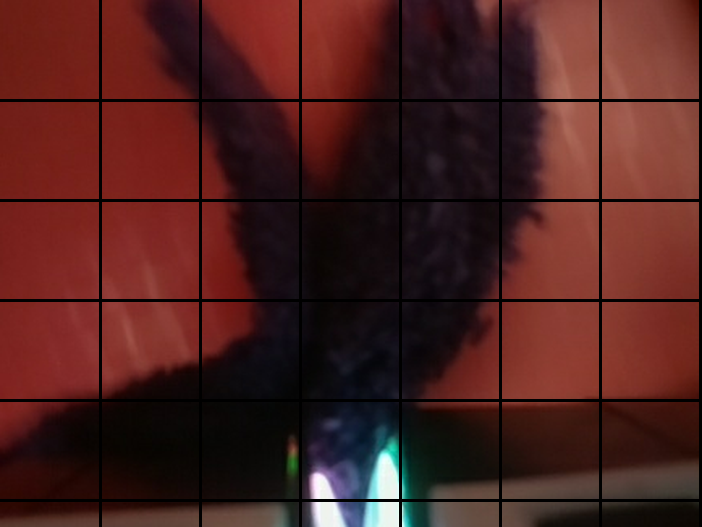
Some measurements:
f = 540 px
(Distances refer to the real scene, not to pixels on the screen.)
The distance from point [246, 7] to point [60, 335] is 2.7 inches.
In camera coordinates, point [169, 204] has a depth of 3.7 inches.
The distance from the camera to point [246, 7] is 3.5 inches.
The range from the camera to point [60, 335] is 4.0 inches.
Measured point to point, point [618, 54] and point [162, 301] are 3.5 inches apart.
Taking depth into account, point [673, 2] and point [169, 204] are 3.6 inches apart.
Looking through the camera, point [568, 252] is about 3.7 inches away.
